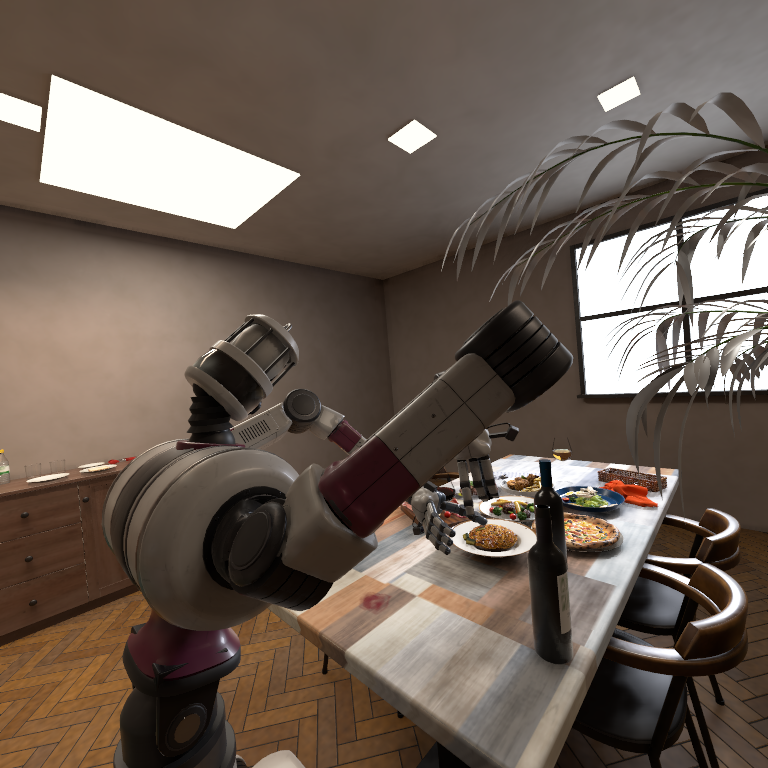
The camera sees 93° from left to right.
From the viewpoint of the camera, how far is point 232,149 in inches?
80.99

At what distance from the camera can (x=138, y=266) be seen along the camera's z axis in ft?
9.79

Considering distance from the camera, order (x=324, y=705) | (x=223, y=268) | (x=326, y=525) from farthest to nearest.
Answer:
1. (x=223, y=268)
2. (x=324, y=705)
3. (x=326, y=525)

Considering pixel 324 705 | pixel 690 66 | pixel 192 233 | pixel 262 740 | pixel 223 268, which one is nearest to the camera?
pixel 262 740

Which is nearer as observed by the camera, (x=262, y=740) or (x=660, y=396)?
(x=262, y=740)

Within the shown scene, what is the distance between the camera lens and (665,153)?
2484 mm

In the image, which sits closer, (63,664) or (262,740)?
(262,740)

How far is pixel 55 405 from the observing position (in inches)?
101.65

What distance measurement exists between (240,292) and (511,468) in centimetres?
296.3

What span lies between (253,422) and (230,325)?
295.9 cm

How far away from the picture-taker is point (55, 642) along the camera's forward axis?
2.04m

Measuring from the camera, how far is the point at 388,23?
1415 mm

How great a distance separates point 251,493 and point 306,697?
1.60m

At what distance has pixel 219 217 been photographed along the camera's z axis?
9.326 ft

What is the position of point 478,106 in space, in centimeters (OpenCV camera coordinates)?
(49.3, -144.9, 189.8)

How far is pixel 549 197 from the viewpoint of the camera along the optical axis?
9.817ft

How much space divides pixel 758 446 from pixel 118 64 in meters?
4.31

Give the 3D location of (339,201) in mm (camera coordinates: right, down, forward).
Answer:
(-339, -1392, 2772)

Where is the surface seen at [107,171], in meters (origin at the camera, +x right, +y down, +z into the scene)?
(-1.644, -1.264, 2.161)

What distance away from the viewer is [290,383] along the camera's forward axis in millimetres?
3938

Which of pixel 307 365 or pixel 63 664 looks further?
pixel 307 365

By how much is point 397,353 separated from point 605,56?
357.8 centimetres

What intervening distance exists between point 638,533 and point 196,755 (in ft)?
4.31
